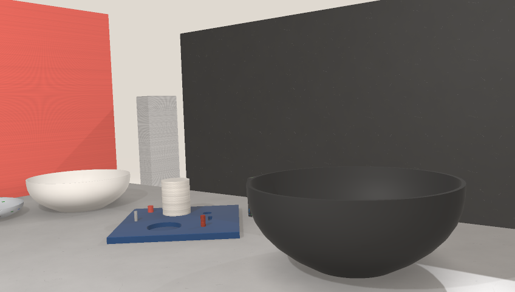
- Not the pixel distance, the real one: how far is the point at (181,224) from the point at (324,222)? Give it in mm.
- roughly 346 mm
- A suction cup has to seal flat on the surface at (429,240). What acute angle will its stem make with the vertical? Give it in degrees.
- roughly 58°
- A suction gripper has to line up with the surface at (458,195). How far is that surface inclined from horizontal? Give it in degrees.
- roughly 88°
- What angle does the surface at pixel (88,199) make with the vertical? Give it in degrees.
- roughly 37°
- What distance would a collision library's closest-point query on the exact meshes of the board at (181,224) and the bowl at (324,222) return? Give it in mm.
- roughly 84 mm
